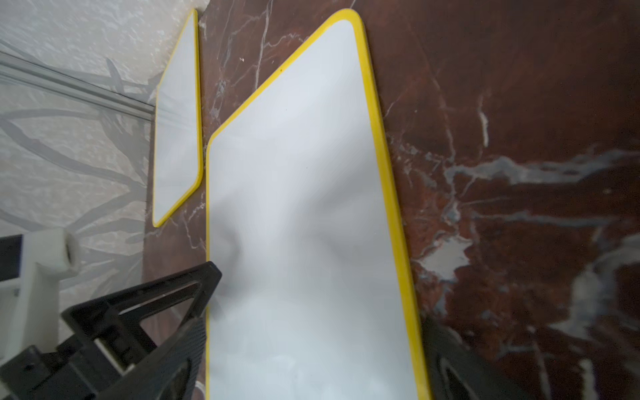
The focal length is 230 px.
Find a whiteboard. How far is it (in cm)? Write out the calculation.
Pixel: (178, 125)
Opposite edges: (176, 208), (182, 31)
Apparent span = sqrt((182 - 176)^2 + (208 - 31)^2) = 177 px
Physical span: about 29.8 cm
Depth = focal length * physical span / apparent span = 230 * 29.8 / 177 = 38.7 cm
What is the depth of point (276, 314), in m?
0.162
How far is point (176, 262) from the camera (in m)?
0.320
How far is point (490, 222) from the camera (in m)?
0.087
